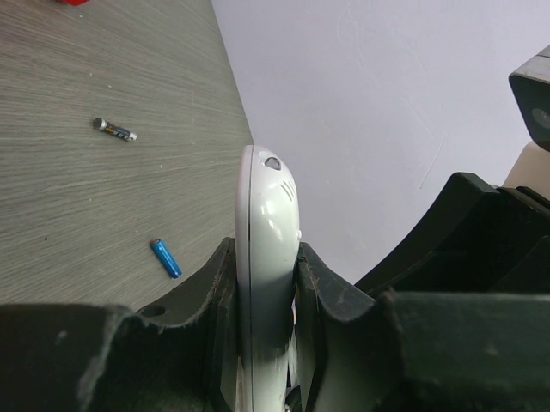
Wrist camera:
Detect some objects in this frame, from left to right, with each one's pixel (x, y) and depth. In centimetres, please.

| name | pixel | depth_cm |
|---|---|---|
| black battery | [100, 124] | 28.0 |
| blue battery | [158, 246] | 31.1 |

